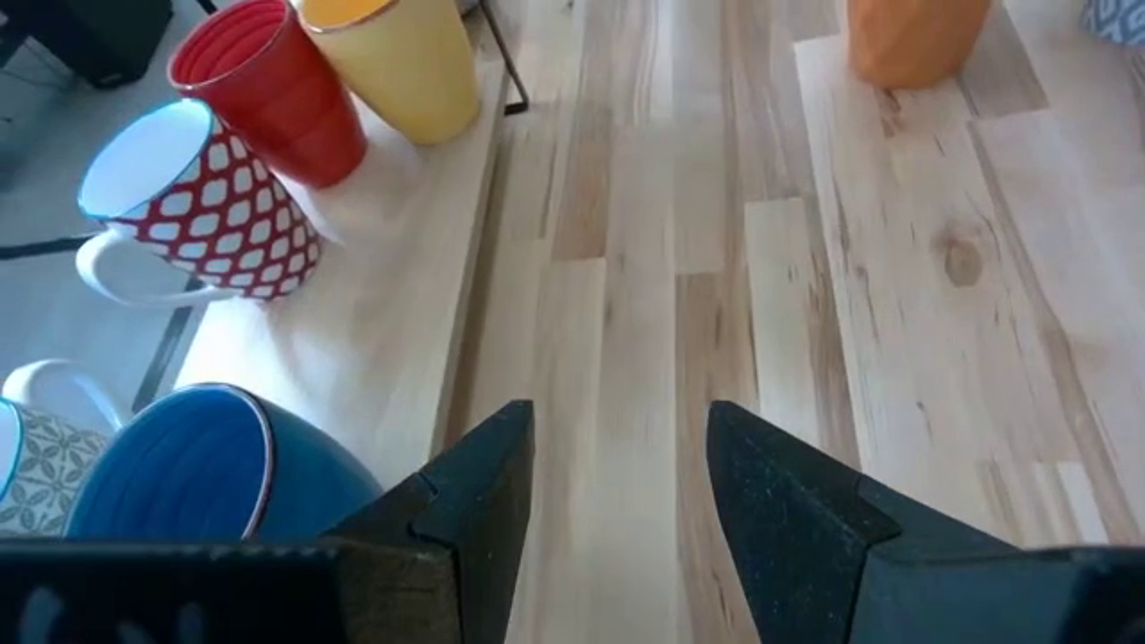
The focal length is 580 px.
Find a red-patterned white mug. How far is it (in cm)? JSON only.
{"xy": [181, 190], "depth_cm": 29.1}
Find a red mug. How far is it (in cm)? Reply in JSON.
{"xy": [247, 65], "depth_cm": 32.4}
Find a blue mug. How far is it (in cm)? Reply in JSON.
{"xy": [220, 471], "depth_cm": 24.2}
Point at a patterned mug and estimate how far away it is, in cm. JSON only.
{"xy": [49, 449], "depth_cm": 23.4}
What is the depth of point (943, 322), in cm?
29.4
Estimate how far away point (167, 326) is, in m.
1.76
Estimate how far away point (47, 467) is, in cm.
23.0
